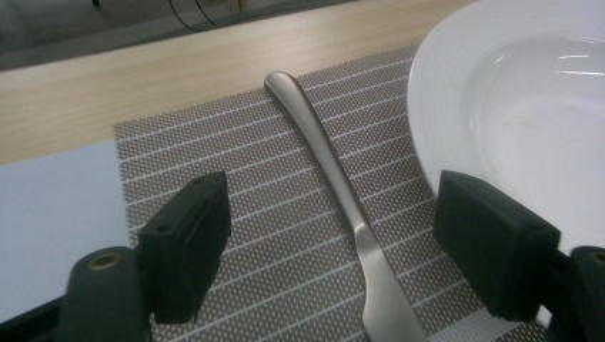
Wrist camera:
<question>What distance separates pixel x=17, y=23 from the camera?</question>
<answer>1334 mm</answer>
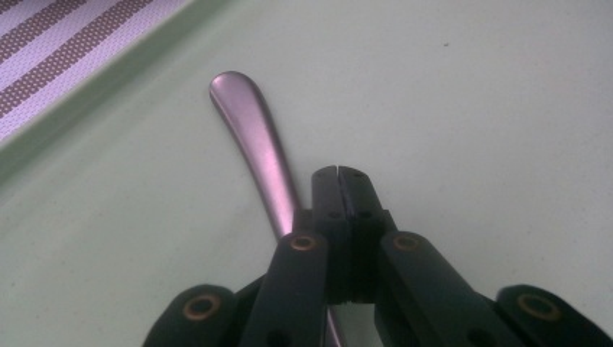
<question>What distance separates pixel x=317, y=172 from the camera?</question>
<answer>97 mm</answer>
